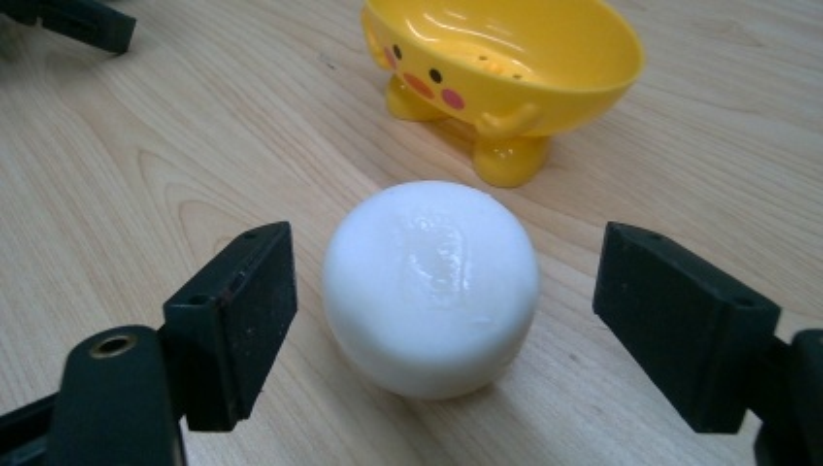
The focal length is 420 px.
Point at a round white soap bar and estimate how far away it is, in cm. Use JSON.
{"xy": [433, 286], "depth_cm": 11.5}
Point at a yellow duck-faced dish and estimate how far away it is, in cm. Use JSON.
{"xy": [505, 59], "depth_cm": 19.7}
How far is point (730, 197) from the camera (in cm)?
17.6
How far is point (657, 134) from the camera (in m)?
0.20
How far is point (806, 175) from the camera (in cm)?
18.1
